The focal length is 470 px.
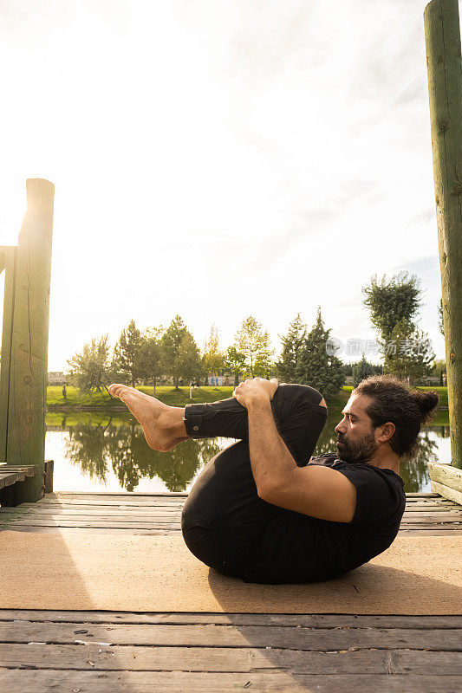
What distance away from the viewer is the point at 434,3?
12.7ft

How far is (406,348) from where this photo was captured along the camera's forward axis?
3234cm

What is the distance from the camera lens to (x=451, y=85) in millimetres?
3863

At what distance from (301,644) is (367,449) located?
30.4 inches

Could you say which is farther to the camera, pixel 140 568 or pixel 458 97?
pixel 458 97

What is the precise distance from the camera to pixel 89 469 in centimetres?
970

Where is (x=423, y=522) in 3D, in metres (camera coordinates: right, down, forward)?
(1.29, 1.18, 3.17)

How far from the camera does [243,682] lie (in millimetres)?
1310

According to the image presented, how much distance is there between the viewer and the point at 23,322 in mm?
3906

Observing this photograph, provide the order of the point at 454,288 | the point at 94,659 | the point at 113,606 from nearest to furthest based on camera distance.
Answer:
the point at 94,659 → the point at 113,606 → the point at 454,288

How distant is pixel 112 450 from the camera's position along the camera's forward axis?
12141 millimetres

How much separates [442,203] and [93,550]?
361 centimetres

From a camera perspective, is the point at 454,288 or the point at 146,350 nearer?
the point at 454,288

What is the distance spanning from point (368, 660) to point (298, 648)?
0.70 ft

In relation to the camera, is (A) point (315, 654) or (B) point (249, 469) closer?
(A) point (315, 654)

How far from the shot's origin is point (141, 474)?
915 cm

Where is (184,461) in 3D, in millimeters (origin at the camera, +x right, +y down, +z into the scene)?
(-1056, 2591, 10641)

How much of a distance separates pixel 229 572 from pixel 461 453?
2512 mm

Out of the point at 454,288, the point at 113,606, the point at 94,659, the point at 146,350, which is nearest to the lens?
the point at 94,659

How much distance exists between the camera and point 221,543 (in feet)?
6.16

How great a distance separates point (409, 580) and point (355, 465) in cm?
72

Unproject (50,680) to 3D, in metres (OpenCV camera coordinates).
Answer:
(-0.50, 0.93, 1.32)

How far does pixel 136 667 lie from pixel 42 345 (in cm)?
304
